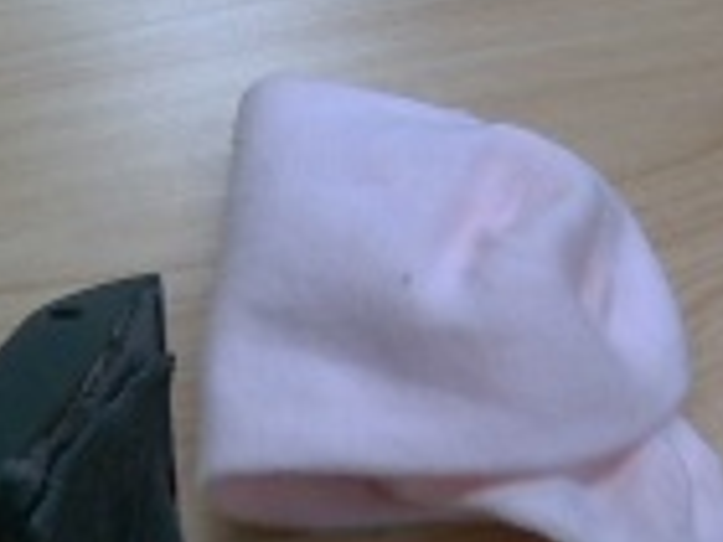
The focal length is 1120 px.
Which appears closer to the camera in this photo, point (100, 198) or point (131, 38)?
point (100, 198)

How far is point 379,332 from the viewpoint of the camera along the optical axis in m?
0.15

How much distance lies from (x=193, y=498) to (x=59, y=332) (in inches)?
2.97

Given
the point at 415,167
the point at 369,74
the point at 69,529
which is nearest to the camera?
the point at 69,529

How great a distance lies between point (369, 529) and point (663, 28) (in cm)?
14.1

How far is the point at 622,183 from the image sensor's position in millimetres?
212

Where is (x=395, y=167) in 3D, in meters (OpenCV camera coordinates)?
(0.005, -0.016, 0.176)

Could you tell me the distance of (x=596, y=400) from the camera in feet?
0.50

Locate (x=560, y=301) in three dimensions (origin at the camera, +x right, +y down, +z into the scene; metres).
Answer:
(0.028, 0.004, 0.156)

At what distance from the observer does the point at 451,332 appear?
0.496ft

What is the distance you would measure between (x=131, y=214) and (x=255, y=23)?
59 mm

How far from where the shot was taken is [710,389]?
0.594 feet

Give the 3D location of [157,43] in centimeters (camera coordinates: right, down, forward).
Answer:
(-4.0, -4.5, 22.7)

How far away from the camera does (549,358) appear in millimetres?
152

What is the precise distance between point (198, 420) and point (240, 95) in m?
0.07

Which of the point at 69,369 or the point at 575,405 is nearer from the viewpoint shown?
the point at 69,369

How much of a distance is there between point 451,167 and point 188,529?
0.220 feet

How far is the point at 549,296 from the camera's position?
0.15m

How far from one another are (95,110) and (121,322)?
128 mm

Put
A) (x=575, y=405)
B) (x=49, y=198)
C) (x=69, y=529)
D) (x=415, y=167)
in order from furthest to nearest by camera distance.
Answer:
(x=49, y=198) → (x=415, y=167) → (x=575, y=405) → (x=69, y=529)

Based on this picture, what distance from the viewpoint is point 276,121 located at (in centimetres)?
18.9

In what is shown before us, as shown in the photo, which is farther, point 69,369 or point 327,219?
point 327,219

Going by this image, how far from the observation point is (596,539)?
5.71 inches
